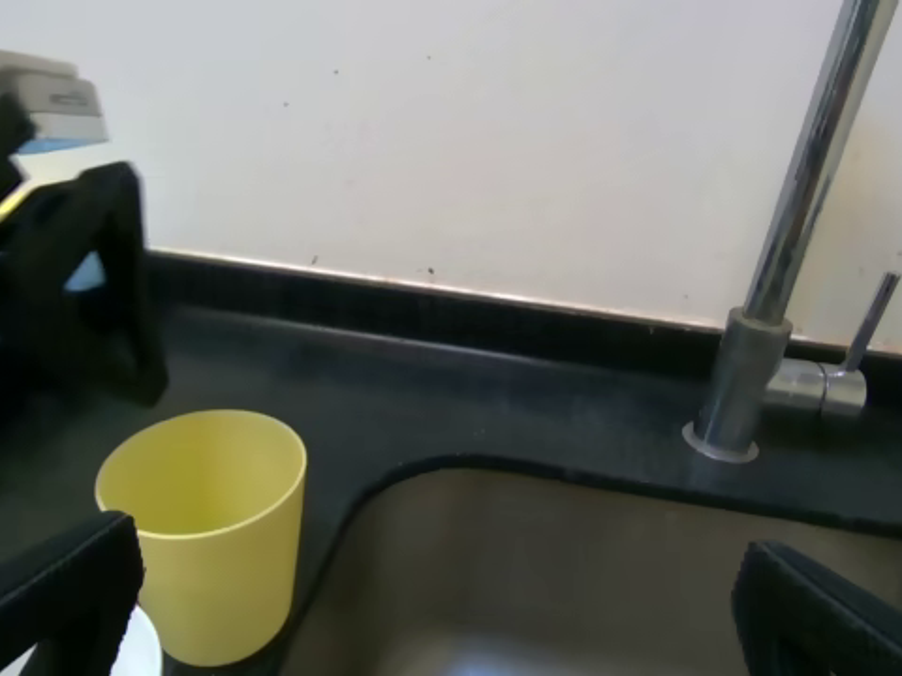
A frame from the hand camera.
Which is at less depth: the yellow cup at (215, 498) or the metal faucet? The yellow cup.
